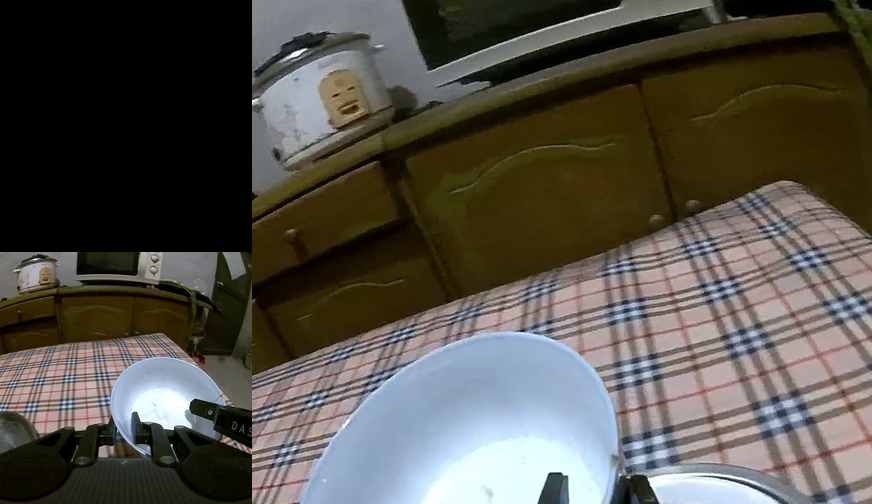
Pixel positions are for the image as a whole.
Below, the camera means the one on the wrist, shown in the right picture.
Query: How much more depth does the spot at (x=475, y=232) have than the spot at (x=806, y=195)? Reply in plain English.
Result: Taking the spot at (x=806, y=195) as the reference, the spot at (x=475, y=232) is farther away by 6.0 in.
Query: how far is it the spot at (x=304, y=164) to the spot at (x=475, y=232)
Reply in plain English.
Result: Taking depth into account, the spot at (x=304, y=164) and the spot at (x=475, y=232) are 16.2 in apart.
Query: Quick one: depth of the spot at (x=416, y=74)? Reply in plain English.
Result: Judging by eye, the spot at (x=416, y=74) is 46.9 in from the camera.
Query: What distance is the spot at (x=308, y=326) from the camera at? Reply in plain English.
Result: The estimated depth of the spot at (x=308, y=326) from the camera is 35.4 in.
